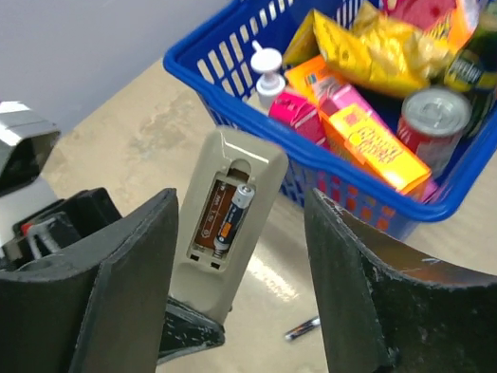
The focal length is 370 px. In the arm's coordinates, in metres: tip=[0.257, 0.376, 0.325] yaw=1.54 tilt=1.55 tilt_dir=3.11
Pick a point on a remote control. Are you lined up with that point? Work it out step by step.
Remote control: at (249, 157)
Where the gripper would land if lowered straight down: (296, 350)
Error right in the image ≈ -0.001 m
Error up in the image ≈ 0.044 m
Image right, in the arm's axes = (cos(yaw), sin(yaw)) = (cos(1.54), sin(1.54)) = (0.031, 1.000)
Image up, in the arm's axes = (-sin(yaw), cos(yaw)) = (-1.000, 0.031)
Move = error right × image right + error up × image up = -0.001 × (0.031, 1.000) + 0.044 × (-1.000, 0.031) = (-0.044, 0.000) m
Target = tip + move = (0.257, 0.376) + (-0.044, 0.000) = (0.213, 0.376) m
Length of the move = √((-0.044)² + 0.000²) = 0.044 m
Lined up (within 0.02 m)? 0.044 ≥ 0.02, so no
